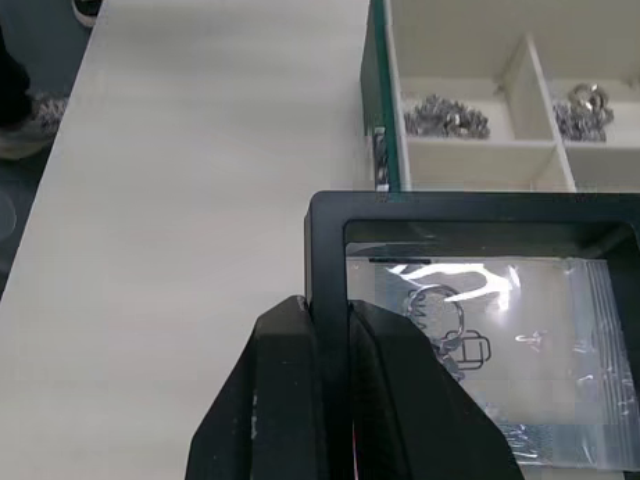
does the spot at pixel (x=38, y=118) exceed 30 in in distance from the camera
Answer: yes
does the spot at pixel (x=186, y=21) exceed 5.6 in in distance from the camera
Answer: yes
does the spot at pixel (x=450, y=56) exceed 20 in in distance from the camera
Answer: no
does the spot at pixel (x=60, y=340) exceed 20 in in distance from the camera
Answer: no
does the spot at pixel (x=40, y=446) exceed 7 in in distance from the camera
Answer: yes
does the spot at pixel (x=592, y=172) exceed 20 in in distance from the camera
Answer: no
